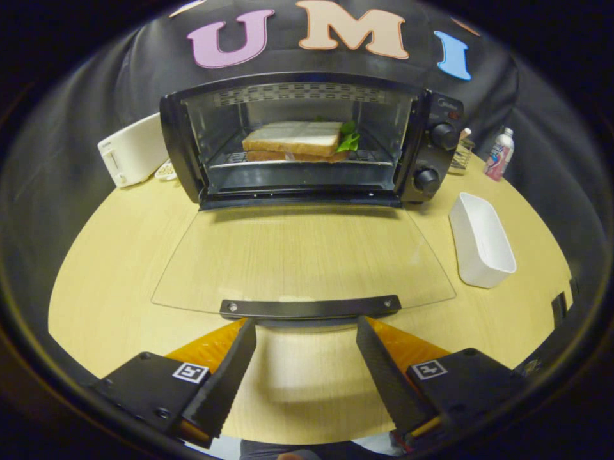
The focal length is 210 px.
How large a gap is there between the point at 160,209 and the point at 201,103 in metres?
0.210

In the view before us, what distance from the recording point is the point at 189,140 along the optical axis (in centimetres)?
20.0

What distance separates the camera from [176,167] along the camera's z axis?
0.729ft

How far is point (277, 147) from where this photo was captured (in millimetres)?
232

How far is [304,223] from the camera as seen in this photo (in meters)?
0.258

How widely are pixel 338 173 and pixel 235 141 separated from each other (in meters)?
0.195

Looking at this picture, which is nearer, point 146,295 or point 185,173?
point 146,295

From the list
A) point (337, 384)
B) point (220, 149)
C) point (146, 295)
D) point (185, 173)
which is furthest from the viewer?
point (220, 149)

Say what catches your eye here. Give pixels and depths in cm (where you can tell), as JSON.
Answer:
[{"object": "bottle", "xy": [500, 154]}, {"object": "white toaster", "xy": [133, 149]}, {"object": "small wire rack", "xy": [461, 155]}, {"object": "white rectangular dish", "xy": [481, 239], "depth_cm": 22.9}, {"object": "black toaster oven", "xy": [311, 140], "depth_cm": 22.3}]

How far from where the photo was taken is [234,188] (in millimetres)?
264

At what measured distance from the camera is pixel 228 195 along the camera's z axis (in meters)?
0.259

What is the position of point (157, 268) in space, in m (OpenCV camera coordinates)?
(-0.191, 0.053, 0.215)

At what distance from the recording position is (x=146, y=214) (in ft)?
0.946

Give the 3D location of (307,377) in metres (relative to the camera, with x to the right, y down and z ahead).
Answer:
(0.000, 0.143, 0.135)

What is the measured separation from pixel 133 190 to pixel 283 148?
0.393 meters

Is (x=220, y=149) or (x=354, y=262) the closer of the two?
(x=354, y=262)

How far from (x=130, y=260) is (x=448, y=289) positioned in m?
0.419

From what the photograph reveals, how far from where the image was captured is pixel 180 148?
19.9 centimetres
